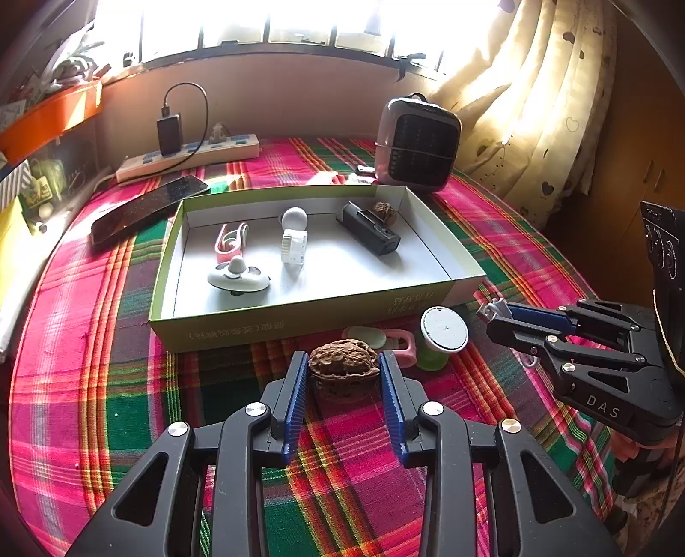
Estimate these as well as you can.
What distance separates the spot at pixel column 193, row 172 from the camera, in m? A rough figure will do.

0.33 m

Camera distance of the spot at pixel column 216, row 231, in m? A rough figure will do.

0.23 m

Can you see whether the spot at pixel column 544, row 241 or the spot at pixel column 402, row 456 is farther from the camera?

the spot at pixel column 544, row 241

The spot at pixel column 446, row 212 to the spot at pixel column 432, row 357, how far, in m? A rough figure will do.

0.25 m

